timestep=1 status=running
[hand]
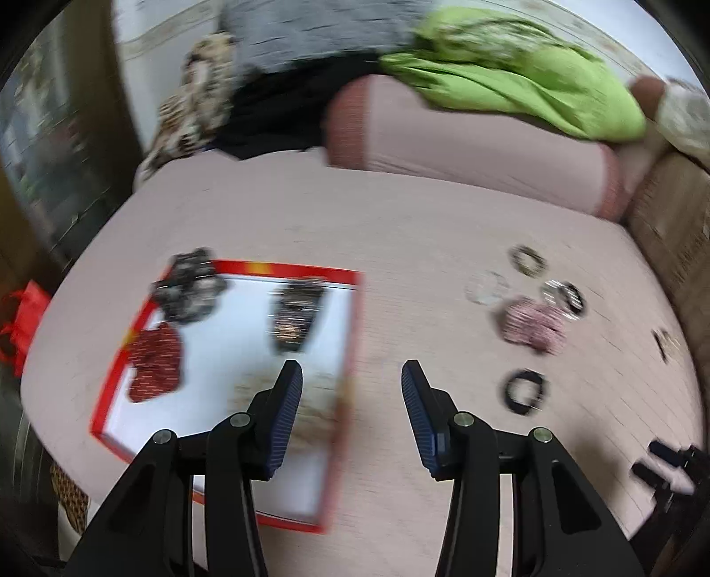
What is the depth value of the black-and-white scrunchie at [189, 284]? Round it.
28cm from the camera.
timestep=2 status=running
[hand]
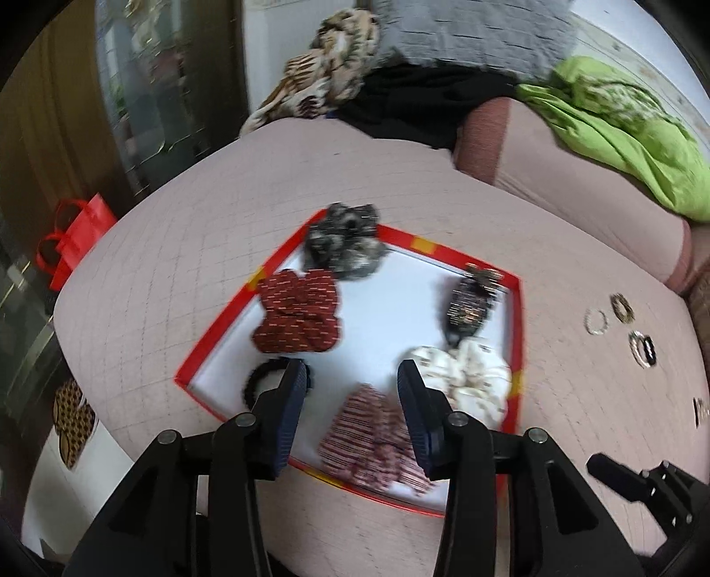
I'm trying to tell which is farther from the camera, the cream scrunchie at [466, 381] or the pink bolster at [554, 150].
The pink bolster is the farther one.
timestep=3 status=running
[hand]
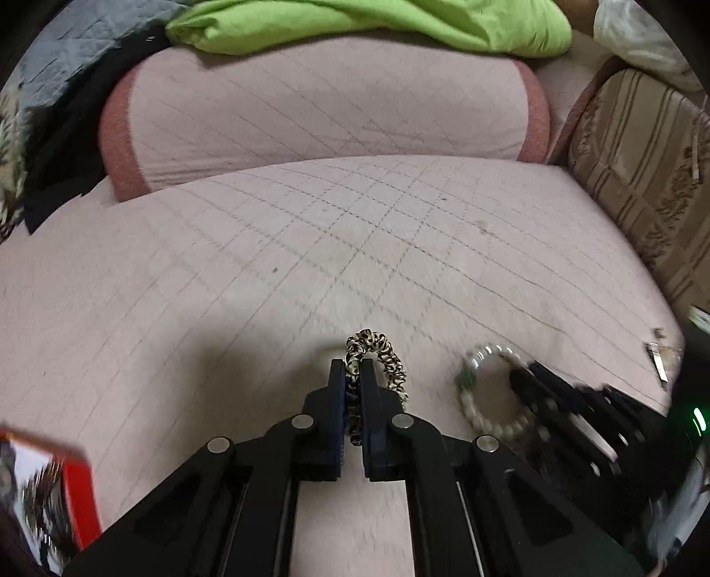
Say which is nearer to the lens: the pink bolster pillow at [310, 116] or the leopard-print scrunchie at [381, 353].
the leopard-print scrunchie
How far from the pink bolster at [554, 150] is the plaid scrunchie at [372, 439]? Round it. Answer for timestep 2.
Approximately 65cm.
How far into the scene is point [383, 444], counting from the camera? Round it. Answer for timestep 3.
Maybe 7cm.
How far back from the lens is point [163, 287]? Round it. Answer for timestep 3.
It's roughly 19cm from the lens.
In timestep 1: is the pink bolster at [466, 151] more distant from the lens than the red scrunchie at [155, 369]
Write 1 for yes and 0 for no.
1
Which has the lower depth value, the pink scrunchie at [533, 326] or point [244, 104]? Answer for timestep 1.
It looks like the pink scrunchie at [533, 326] is nearer.
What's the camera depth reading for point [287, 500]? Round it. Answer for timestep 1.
The depth is 18cm.
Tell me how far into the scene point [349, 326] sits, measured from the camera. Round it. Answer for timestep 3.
The camera is 18cm from point [349, 326].
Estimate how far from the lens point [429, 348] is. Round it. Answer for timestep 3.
Estimated at 18cm.
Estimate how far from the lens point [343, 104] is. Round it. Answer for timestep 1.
50cm from the camera.
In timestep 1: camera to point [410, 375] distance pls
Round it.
About 10cm from the camera.
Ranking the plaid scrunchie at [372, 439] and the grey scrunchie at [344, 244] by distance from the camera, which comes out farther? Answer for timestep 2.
Farther: the grey scrunchie
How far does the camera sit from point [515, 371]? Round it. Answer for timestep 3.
The camera is 16cm from point [515, 371].
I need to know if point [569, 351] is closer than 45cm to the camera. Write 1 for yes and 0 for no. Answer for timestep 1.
1
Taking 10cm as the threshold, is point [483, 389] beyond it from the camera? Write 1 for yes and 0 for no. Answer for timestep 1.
1
